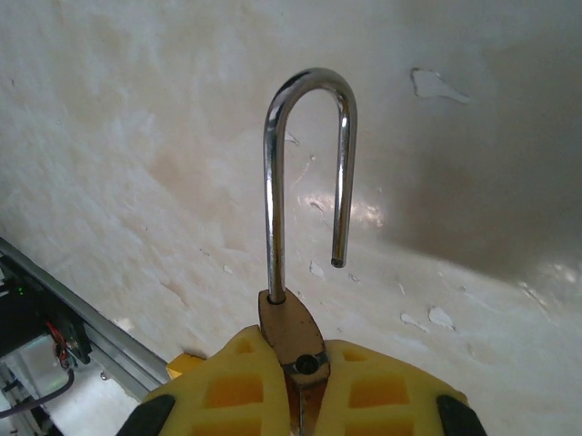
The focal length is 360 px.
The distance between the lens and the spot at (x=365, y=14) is 0.095 m.
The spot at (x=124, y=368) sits 0.348 m from the camera.
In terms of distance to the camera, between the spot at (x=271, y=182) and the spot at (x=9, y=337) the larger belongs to the spot at (x=9, y=337).
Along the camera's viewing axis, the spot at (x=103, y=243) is 0.260 m out.
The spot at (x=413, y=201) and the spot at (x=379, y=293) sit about 0.038 m from each other.
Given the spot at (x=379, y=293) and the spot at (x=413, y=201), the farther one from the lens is the spot at (x=379, y=293).
